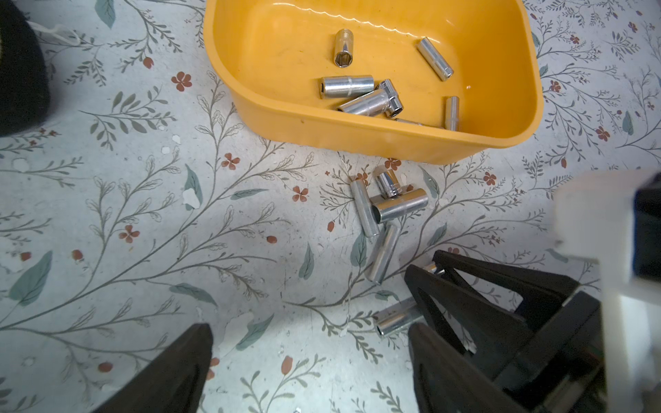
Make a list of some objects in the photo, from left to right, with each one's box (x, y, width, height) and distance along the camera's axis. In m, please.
- yellow plastic bin: [204, 0, 339, 164]; 0.213 m
- silver metal socket: [319, 76, 56, 23]; 0.209 m
- silver metal socket: [334, 29, 20, 39]; 0.217 m
- silver metal socket: [337, 89, 53, 27]; 0.209 m
- silver metal socket: [350, 180, 30, 57]; 0.188 m
- silver metal socket: [366, 220, 35, 65]; 0.182 m
- silver metal socket: [370, 188, 59, 35]; 0.188 m
- silver metal socket: [371, 297, 53, 41]; 0.183 m
- silver metal socket: [376, 170, 27, 28]; 0.196 m
- silver metal socket: [377, 79, 26, 39]; 0.214 m
- silver metal socket: [417, 37, 37, 44]; 0.235 m
- silver metal socket: [444, 96, 15, 35]; 0.222 m

